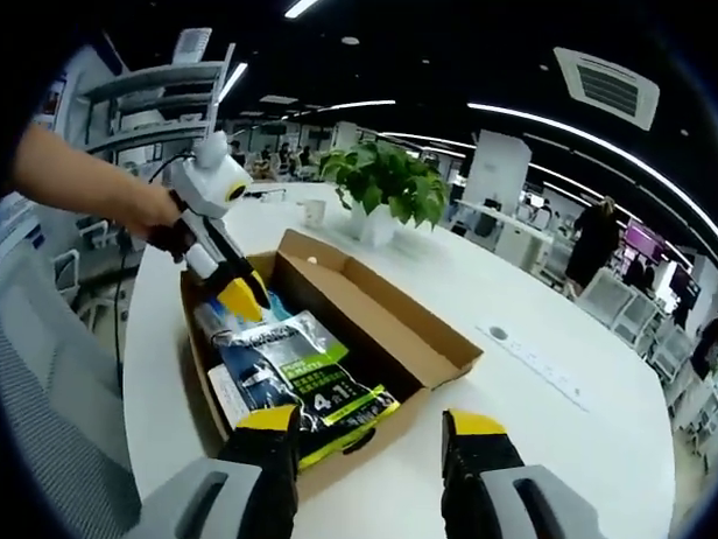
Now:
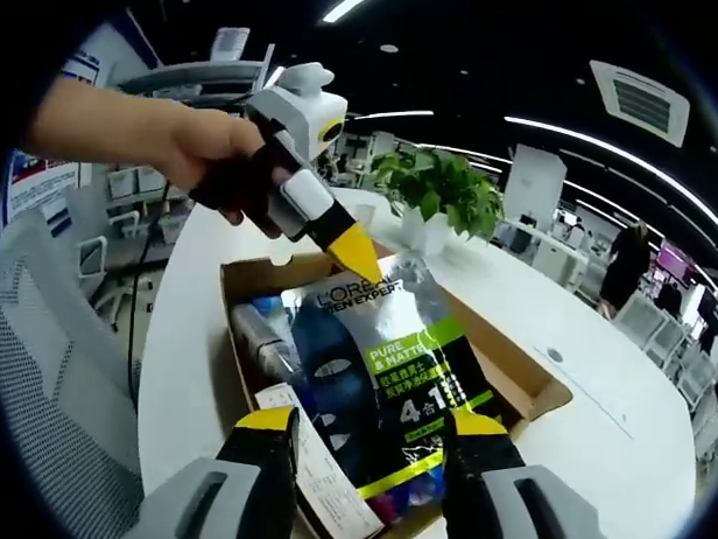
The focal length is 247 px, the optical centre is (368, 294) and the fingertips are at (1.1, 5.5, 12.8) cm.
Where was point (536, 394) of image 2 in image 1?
[462, 366]
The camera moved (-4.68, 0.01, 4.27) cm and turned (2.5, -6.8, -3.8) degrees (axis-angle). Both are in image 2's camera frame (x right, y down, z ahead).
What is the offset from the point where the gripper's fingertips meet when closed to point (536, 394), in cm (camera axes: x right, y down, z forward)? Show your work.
Same point in image 1: (462, 366)
Lens distortion: too large to triangulate
Estimated depth ≈ 23.8 cm
Right of the camera ≈ 21.0 cm
Down from the camera ≈ 12.5 cm
Offset = (right, down, depth) − fingertips = (21.0, 12.5, 23.8) − (1.1, 5.5, 12.8) = (19.9, 7.0, 11.0) cm
Would the fingertips close on that exact spot? no
